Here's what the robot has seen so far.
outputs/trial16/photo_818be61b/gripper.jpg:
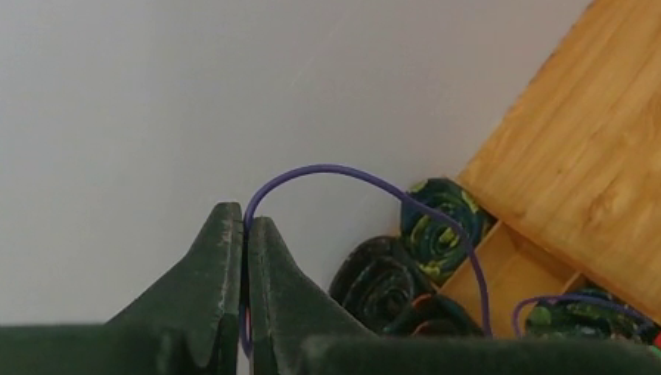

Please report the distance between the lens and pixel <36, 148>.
The depth is 451 mm.

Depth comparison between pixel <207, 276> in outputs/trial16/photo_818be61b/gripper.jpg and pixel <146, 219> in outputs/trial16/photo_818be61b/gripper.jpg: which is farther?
Pixel <146, 219> in outputs/trial16/photo_818be61b/gripper.jpg is farther.

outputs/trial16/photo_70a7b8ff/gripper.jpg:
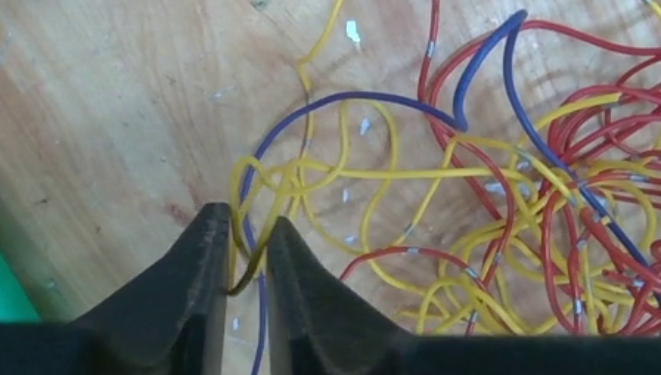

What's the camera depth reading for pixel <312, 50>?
It's about 171 mm away.

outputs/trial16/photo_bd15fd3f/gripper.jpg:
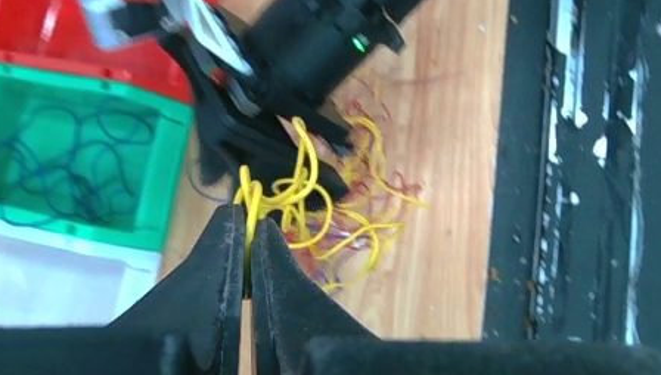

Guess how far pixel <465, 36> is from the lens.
Roughly 536 mm from the viewpoint.

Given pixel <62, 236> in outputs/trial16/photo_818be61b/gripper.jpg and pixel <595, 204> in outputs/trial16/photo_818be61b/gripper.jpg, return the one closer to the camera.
Pixel <62, 236> in outputs/trial16/photo_818be61b/gripper.jpg is closest.

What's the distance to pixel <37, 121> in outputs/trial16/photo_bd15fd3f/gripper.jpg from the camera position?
It's roughly 549 mm from the lens.

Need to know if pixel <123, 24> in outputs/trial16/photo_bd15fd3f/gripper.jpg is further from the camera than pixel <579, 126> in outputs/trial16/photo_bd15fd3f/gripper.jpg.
No

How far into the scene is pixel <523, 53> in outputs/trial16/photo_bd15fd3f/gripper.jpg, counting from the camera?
Close to 536 mm.

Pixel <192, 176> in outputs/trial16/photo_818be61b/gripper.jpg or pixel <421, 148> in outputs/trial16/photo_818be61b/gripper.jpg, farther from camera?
I think pixel <421, 148> in outputs/trial16/photo_818be61b/gripper.jpg.

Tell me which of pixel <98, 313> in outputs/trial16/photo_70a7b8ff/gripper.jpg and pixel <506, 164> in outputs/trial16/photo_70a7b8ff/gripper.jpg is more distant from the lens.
Probably pixel <506, 164> in outputs/trial16/photo_70a7b8ff/gripper.jpg.

